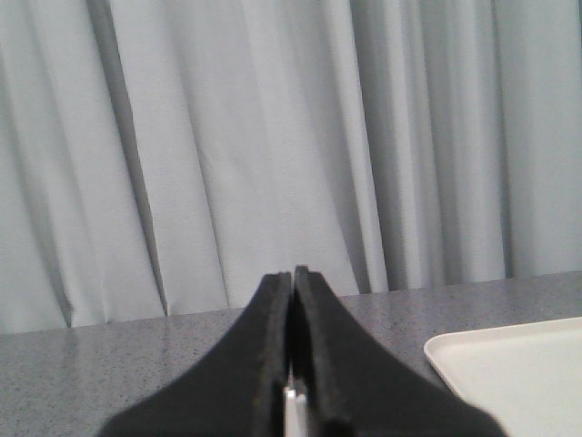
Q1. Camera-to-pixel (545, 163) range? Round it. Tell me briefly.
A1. 65 centimetres.

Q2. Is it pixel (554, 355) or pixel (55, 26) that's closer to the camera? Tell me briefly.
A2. pixel (554, 355)

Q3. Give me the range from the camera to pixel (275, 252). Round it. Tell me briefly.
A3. I'd say 65 centimetres.

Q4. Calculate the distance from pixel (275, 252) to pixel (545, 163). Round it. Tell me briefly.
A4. I'd say 41 centimetres.

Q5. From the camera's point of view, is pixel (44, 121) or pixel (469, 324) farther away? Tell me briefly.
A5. Pixel (44, 121) is more distant.

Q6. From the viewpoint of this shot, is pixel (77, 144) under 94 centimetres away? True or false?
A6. true

